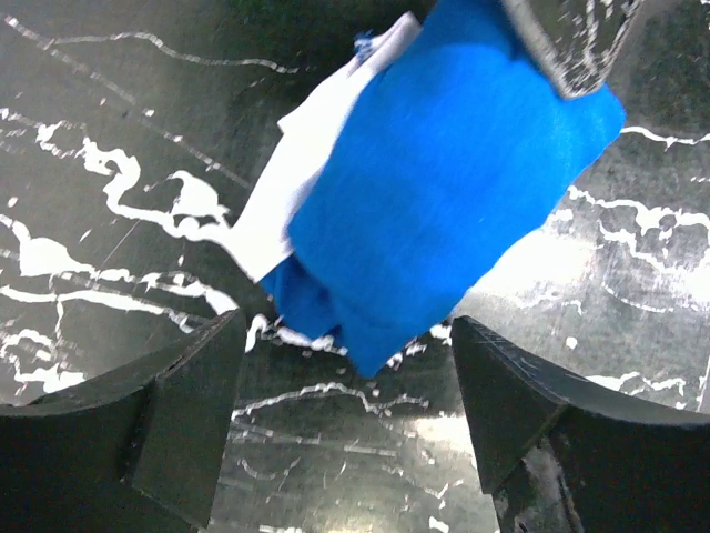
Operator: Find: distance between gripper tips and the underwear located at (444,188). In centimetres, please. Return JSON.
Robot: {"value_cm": 6.0}
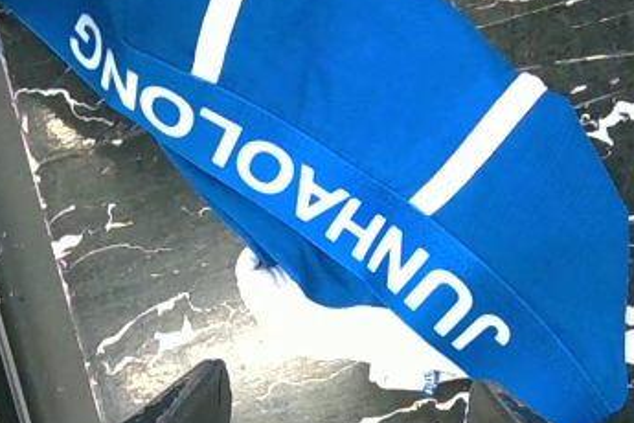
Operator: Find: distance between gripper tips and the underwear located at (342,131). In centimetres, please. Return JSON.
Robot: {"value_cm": 12.1}
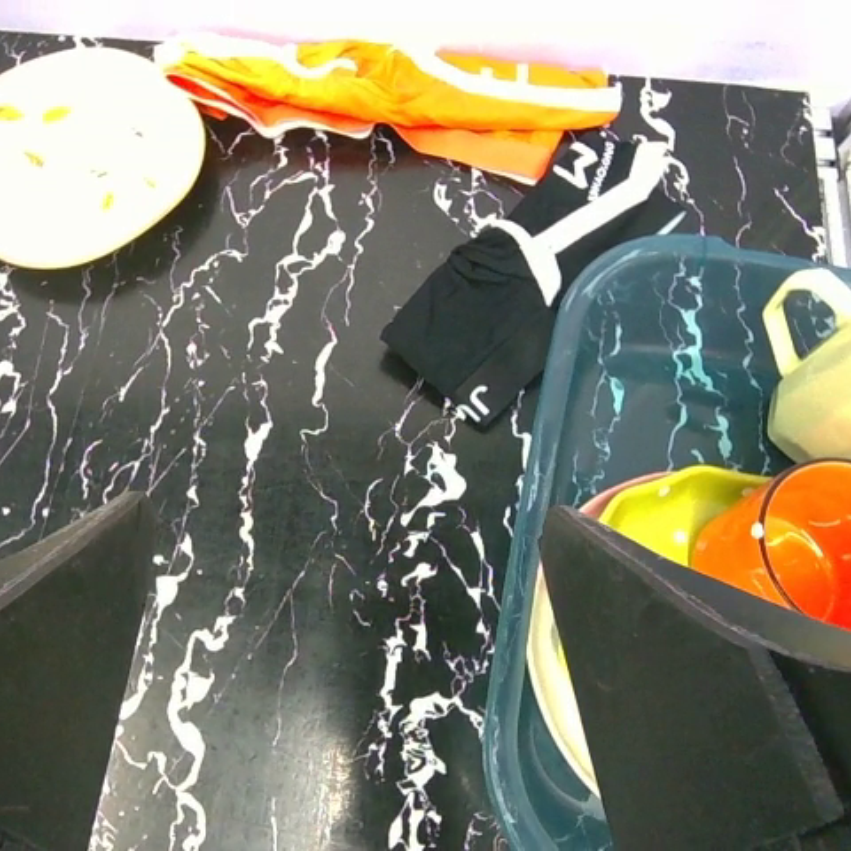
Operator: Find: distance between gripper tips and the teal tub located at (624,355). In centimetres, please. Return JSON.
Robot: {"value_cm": 38.0}
